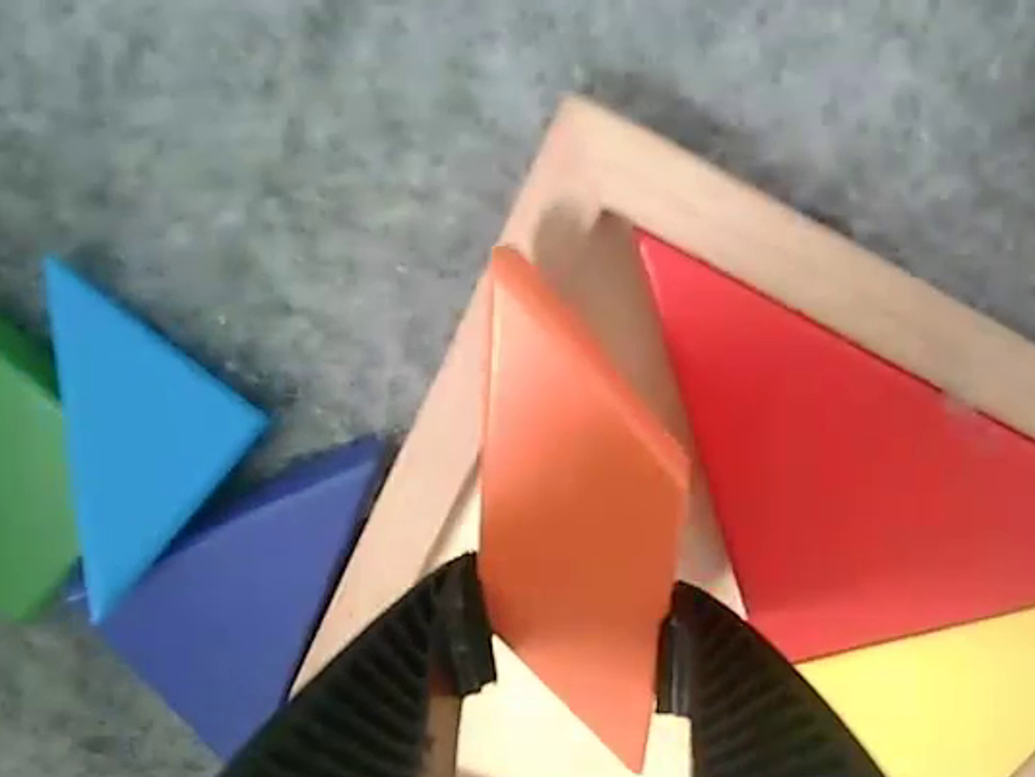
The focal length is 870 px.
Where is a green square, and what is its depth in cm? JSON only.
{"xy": [20, 502], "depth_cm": 12.9}
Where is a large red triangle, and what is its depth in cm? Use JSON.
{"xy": [873, 485], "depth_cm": 12.8}
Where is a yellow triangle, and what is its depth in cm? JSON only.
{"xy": [989, 677], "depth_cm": 14.4}
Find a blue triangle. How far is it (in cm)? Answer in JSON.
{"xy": [138, 427], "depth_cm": 12.0}
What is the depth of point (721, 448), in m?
0.127
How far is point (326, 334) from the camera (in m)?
0.127
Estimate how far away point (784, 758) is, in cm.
9.1
